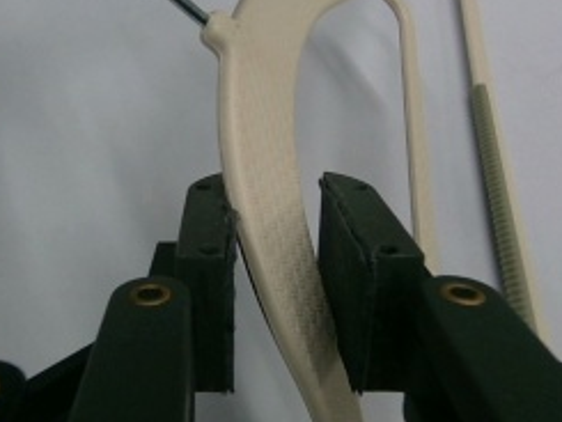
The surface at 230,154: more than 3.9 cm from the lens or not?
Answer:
yes
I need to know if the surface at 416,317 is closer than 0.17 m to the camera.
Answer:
yes
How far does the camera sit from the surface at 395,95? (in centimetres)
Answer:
19.1 cm
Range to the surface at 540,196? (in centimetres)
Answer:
18.5 cm
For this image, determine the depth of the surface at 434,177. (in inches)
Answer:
6.9 in
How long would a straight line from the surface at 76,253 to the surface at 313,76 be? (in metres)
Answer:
0.106 m
